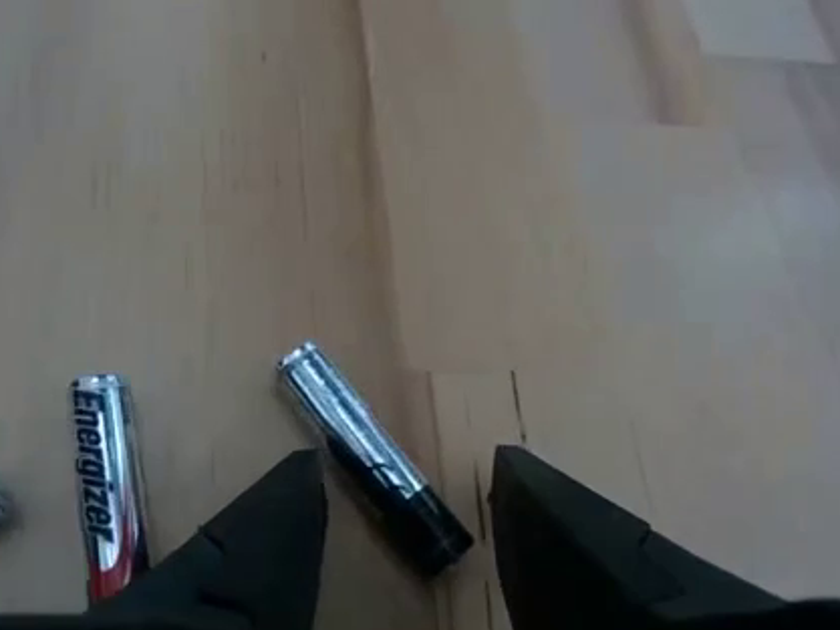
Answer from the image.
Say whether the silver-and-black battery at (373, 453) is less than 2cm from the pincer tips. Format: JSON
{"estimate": true}
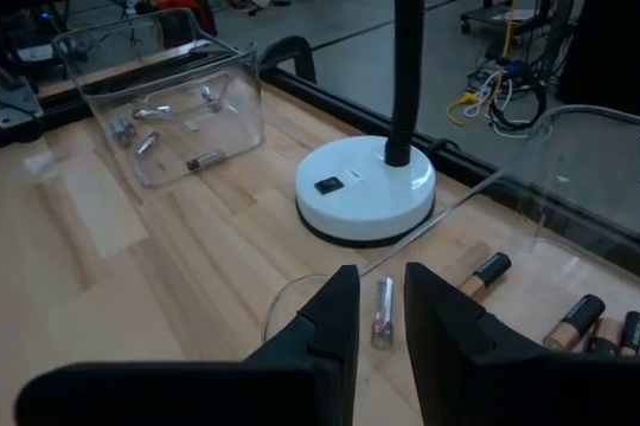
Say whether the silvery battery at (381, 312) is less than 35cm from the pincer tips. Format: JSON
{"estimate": true}
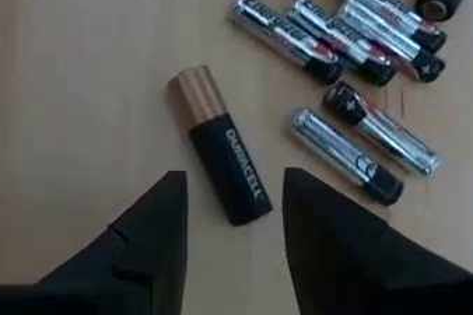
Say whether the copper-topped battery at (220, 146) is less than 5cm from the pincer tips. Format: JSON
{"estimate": true}
